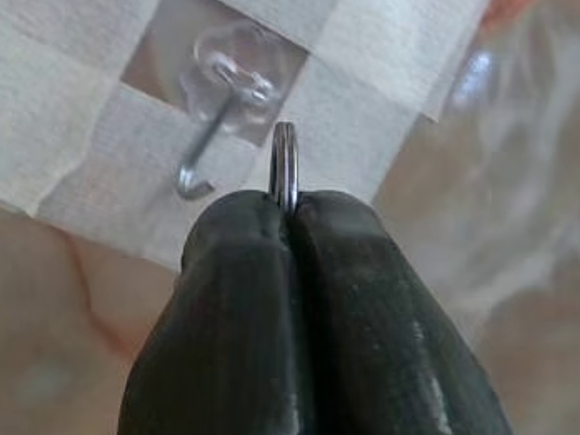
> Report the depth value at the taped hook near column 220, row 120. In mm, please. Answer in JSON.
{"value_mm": 147}
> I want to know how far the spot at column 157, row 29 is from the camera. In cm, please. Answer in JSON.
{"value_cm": 13.2}
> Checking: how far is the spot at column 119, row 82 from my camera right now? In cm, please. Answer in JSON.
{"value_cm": 13.4}
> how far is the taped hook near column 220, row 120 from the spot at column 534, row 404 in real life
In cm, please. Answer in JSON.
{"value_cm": 16.4}
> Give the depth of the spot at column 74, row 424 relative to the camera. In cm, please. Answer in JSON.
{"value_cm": 17.2}
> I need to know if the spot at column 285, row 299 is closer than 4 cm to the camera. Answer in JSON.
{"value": false}
